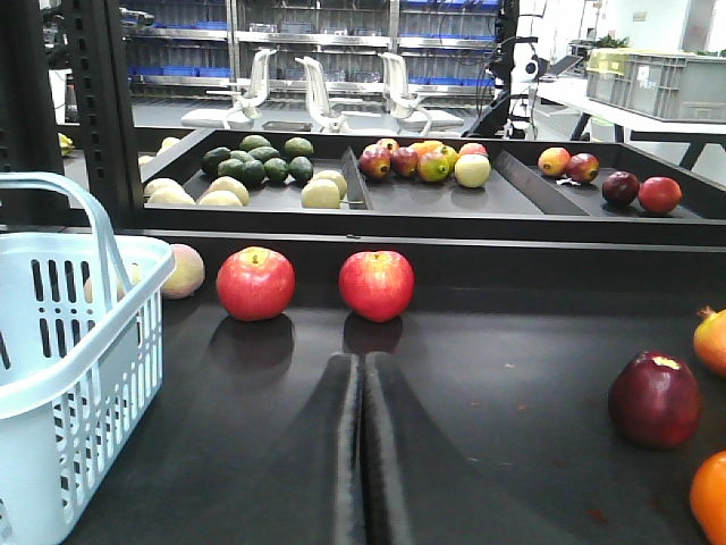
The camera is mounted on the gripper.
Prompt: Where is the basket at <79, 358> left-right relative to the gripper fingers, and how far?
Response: 17.9 centimeters left

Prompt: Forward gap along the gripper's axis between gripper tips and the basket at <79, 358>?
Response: about 21.9 centimeters

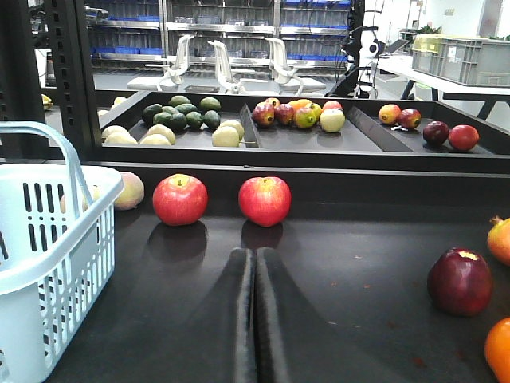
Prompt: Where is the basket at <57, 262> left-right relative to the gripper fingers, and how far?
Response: 17.6 centimeters left

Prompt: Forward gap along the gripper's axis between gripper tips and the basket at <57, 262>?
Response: about 21.3 centimeters

